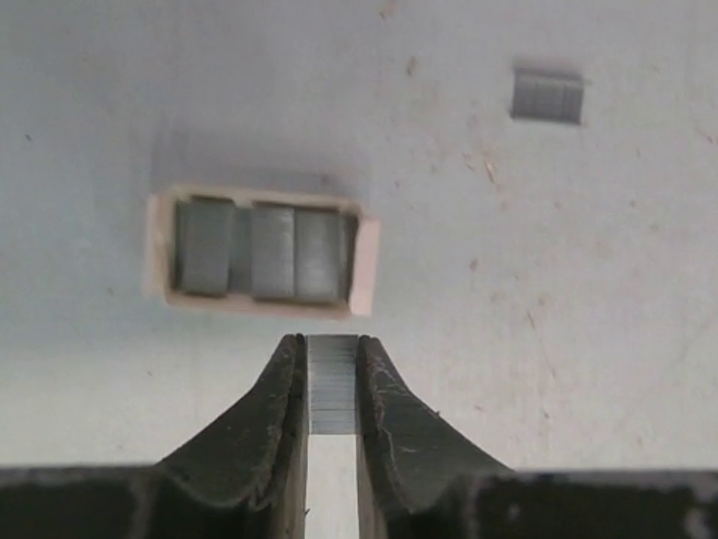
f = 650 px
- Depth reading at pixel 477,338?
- Its depth is about 8.1in.
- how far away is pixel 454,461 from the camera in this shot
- It's roughly 3.1in from the lens.
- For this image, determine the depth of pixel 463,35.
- Looks like 7.7in.
